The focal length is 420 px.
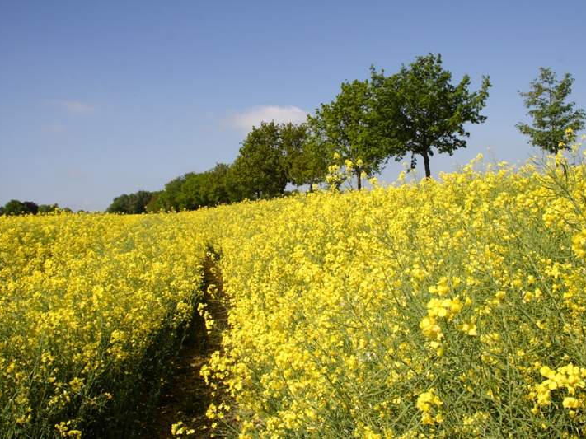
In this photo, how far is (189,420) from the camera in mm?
4782

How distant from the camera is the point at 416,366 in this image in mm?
2273

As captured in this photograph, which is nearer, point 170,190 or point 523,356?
point 523,356

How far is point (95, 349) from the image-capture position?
4.41 meters

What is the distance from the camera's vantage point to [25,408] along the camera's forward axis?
3428 millimetres

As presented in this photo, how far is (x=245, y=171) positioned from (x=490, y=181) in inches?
1253

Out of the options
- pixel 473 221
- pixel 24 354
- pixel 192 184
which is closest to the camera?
pixel 473 221

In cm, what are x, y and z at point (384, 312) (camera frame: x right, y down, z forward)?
(61, 62, 278)

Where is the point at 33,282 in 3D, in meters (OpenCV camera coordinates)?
(-3.81, 0.93, 6.31)

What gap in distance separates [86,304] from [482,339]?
4.73m

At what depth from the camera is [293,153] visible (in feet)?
118

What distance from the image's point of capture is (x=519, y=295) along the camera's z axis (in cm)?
228

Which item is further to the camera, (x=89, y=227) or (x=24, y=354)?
(x=89, y=227)

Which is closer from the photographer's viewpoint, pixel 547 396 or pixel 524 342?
pixel 547 396

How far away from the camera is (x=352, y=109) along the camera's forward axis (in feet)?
83.0

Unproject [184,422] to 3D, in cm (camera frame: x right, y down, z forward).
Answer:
(-122, 227, 476)

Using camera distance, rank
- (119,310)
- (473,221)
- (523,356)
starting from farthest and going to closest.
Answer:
1. (119,310)
2. (473,221)
3. (523,356)

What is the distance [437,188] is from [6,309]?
6490 mm

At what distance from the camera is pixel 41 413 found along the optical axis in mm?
3512

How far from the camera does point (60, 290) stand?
19.5 ft

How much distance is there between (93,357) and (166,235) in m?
8.92

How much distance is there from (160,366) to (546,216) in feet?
15.8

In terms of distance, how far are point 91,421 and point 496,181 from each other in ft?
19.2
